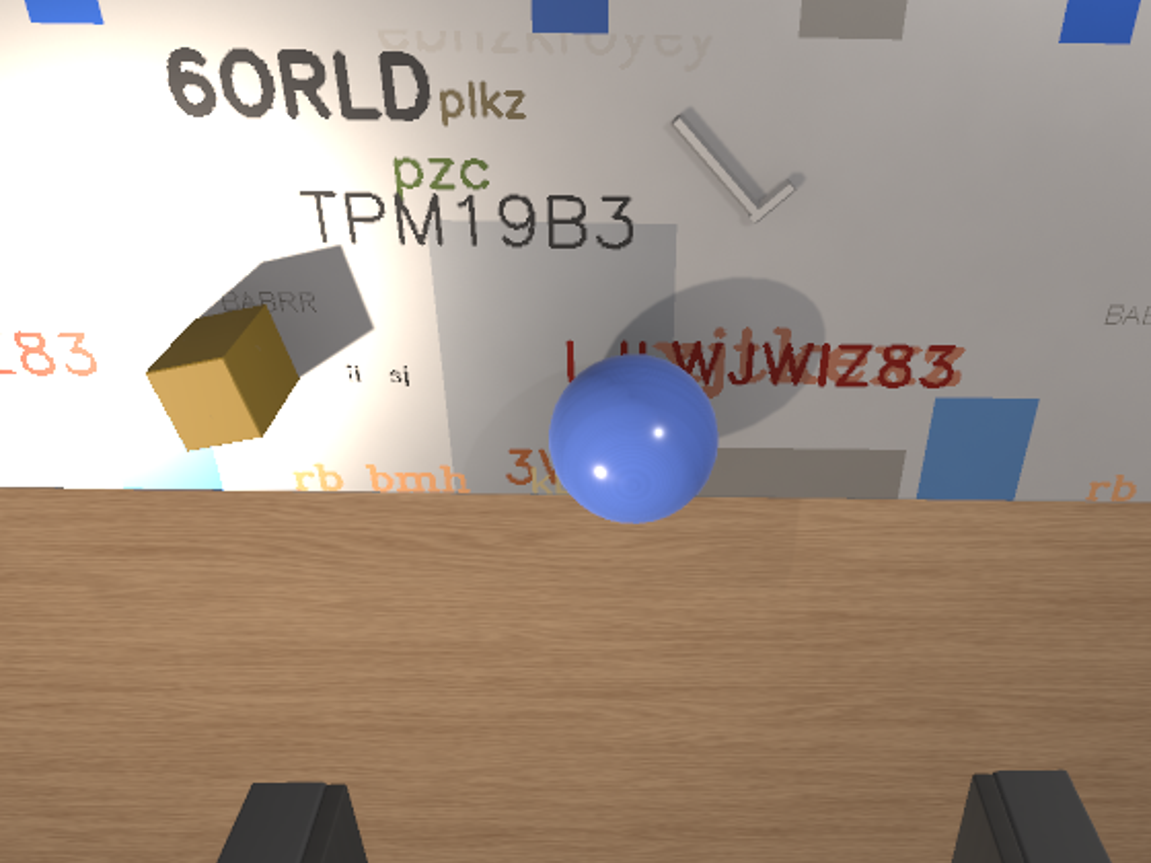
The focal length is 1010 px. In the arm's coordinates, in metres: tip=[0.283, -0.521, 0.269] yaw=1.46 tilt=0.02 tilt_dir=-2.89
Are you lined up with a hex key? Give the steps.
Hex key: pixel (728, 177)
Going straight down, the gripper lands at: (654, 129)
Error right in the image ≈ 0.027 m
Error up in the image ≈ -0.017 m
Image right, in the arm's axes = (cos(yaw), sin(yaw)) = (cos(1.46), sin(1.46)) = (0.111, 0.994)
Image up, in the arm's axes = (-sin(yaw), cos(yaw)) = (-0.994, 0.111)
Move = error right × image right + error up × image up = 0.027 × (0.111, 0.994) + (-0.017) × (-0.994, 0.111) = (0.020, 0.025) m
Target = tip + move = (0.283, -0.521) + (0.020, 0.025) = (0.303, -0.496) m
Length of the move = √(0.020² + 0.025²) = 0.032 m
Lined up (within 0.02 m)? 0.032 ≥ 0.02, so no
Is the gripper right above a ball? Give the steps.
Ball: pixel (634, 438)
Going straight down, the gripper lands at: (654, 129)
Error right in the image ≈ -0.009 m
Error up in the image ≈ -0.094 m
Image right, in the arm's axes = (cos(yaw), sin(yaw)) = (cos(1.46), sin(1.46)) = (0.111, 0.994)
Image up, in the arm's axes = (-sin(yaw), cos(yaw)) = (-0.994, 0.111)
Move = error right × image right + error up × image up = -0.009 × (0.111, 0.994) + (-0.094) × (-0.994, 0.111) = (0.092, -0.019) m
Target = tip + move = (0.283, -0.521) + (0.092, -0.019) = (0.375, -0.540) m
Length of the move = √(0.092² + (-0.019)²) = 0.094 m
Lined up (within 0.02 m)? 0.094 ≥ 0.02, so no
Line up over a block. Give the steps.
Block: pixel (225, 379)
Going straight down, the gripper lands at: (654, 129)
Error right in the image ≈ -0.158 m
Error up in the image ≈ -0.074 m
Image right, in the arm's axes = (cos(yaw), sin(yaw)) = (cos(1.46), sin(1.46)) = (0.111, 0.994)
Image up, in the arm's axes = (-sin(yaw), cos(yaw)) = (-0.994, 0.111)
Move = error right × image right + error up × image up = -0.158 × (0.111, 0.994) + (-0.074) × (-0.994, 0.111) = (0.056, -0.165) m
Target = tip + move = (0.283, -0.521) + (0.056, -0.165) = (0.339, -0.686) m
Length of the move = √(0.056² + (-0.165)²) = 0.174 m
Lined up already (within 0.02 m)? 0.174 ≥ 0.02, so no
